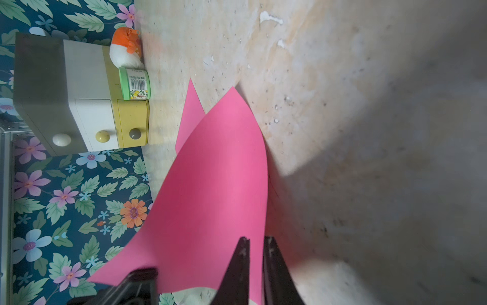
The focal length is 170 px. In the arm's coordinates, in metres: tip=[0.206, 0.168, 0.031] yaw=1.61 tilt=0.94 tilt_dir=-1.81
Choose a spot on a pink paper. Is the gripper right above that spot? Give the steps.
Pink paper: pixel (210, 203)
Where the gripper would land: (283, 226)
Gap right in the image ≈ -0.051 m
Gap up in the image ≈ 0.001 m
Image right, in the arm's axes = (cos(yaw), sin(yaw)) = (cos(1.61), sin(1.61)) = (-0.039, 0.999)
Image up, in the arm's axes = (-sin(yaw), cos(yaw)) = (-0.999, -0.039)
Move = gap right * image right + gap up * image up = -0.051 * (-0.039, 0.999) + 0.001 * (-0.999, -0.039) = (0.001, -0.051) m
Goal = tip + move = (0.206, 0.168) + (0.001, -0.051) = (0.207, 0.117) m
Length of the move = sqrt(0.001^2 + (-0.051)^2) = 0.051 m
Lined up (within 0.02 m)? 0.051 >= 0.02, so no
